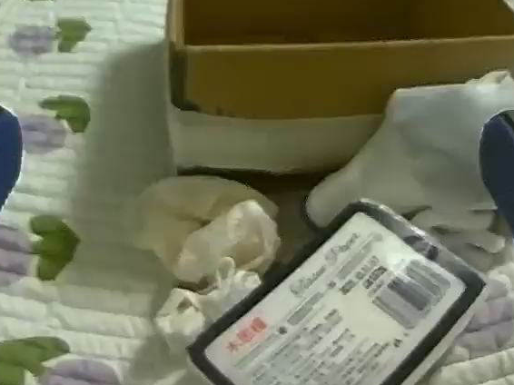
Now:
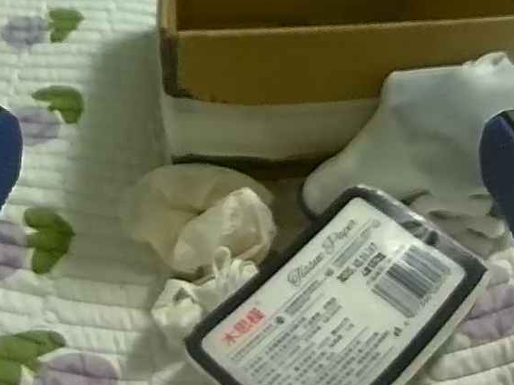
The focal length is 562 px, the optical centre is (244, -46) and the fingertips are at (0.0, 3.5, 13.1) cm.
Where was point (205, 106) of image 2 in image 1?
[211, 119]
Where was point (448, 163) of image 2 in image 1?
[449, 177]
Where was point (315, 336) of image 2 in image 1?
[316, 346]
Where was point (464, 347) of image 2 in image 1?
[462, 359]
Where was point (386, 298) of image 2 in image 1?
[387, 310]
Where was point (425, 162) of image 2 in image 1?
[427, 175]
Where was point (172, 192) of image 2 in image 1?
[177, 202]
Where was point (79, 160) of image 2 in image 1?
[84, 169]
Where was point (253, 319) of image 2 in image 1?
[256, 328]
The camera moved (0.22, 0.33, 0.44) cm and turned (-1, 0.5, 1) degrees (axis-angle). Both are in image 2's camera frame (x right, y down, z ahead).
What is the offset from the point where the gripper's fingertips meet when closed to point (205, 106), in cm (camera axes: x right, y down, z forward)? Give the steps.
Same point in image 1: (211, 119)
Lens distortion: small
Corrected for the turn = (211, 119) rotated by (1, -0.5, -1) degrees = (209, 109)
Disparity in x = 209 − 205 = 4 px, too small to triangulate
Depth ≈ 28.5 cm
Right of the camera ≈ -2.0 cm
Down from the camera ≈ 7.9 cm
Offset = (right, down, depth) − fingertips = (-2.0, 7.9, 28.5) − (0.0, 3.5, 13.1) = (-2.0, 4.4, 15.4) cm
Between the fingers? no
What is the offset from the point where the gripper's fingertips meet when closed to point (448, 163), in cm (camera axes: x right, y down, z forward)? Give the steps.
Same point in image 1: (449, 177)
Lens distortion: too large to triangulate
Depth ≈ 24.7 cm
Right of the camera ≈ 9.9 cm
Down from the camera ≈ 10.2 cm
Offset = (right, down, depth) − fingertips = (9.9, 10.2, 24.7) − (0.0, 3.5, 13.1) = (9.9, 6.7, 11.6) cm
Between the fingers? no
